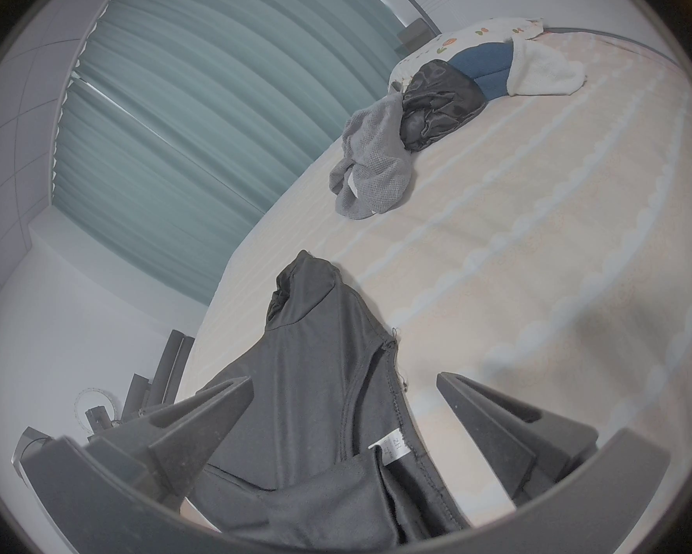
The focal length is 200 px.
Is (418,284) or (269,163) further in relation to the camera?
(269,163)

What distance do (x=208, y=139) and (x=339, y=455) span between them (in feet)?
5.61

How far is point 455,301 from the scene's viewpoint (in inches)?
6.13

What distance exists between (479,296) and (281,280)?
1.074 ft

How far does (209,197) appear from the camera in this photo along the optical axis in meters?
1.36

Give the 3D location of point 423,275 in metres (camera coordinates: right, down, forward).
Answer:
(0.076, -0.001, 0.191)

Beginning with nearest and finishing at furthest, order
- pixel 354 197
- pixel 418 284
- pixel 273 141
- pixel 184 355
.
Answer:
pixel 418 284 < pixel 354 197 < pixel 273 141 < pixel 184 355

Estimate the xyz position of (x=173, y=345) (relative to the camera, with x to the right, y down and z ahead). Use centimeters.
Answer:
(-187.7, 74.9, 170.3)

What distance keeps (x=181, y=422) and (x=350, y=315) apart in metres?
0.19

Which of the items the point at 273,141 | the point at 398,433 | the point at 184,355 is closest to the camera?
the point at 398,433

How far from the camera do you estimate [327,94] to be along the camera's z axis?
100.2 centimetres

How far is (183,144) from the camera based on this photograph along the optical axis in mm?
1022

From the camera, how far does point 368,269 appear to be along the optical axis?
25.1cm

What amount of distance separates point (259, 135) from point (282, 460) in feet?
5.16

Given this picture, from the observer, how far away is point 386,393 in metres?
0.15

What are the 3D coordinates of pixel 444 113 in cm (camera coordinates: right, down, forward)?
(16.8, -27.4, 26.5)

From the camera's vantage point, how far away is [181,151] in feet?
3.46

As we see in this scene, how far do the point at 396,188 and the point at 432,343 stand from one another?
0.679ft

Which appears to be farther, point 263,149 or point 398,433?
point 263,149

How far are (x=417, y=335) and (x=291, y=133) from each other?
4.807ft

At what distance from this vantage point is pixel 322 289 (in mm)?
285

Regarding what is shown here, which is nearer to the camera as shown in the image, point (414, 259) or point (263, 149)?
point (414, 259)

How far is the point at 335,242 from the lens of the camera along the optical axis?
0.35 meters
